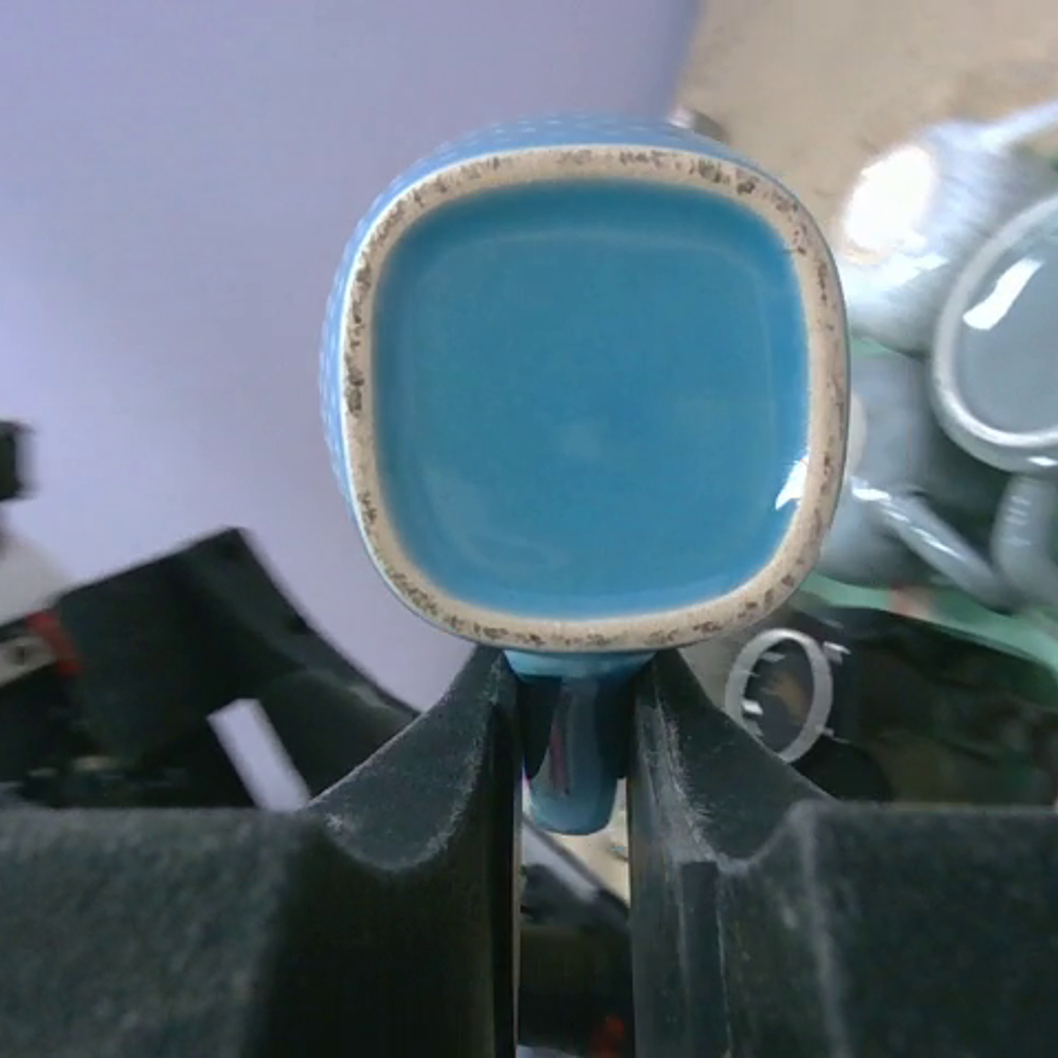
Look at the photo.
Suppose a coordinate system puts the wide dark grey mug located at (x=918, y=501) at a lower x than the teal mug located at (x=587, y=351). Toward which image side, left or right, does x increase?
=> left
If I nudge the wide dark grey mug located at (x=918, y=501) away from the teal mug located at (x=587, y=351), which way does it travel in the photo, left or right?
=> right
